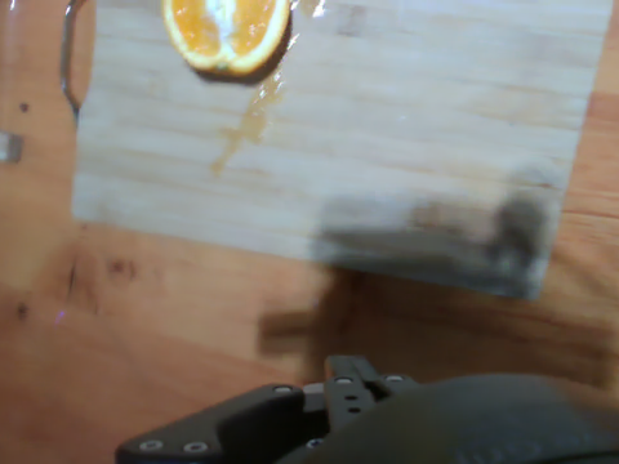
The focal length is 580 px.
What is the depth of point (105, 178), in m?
0.426
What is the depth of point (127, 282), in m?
0.451
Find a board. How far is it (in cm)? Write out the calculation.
Position in the image: (374, 160)
Opposite edges: (92, 77), (575, 150)
Apparent size = √((575 − 92)² + (150 − 77)²) = 488 px
Actual size ≈ 32.4 cm
Distance = focal length × actual size / apparent size = 580 × 32.4 / 488 = 38.5 cm
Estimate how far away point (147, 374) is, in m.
0.462
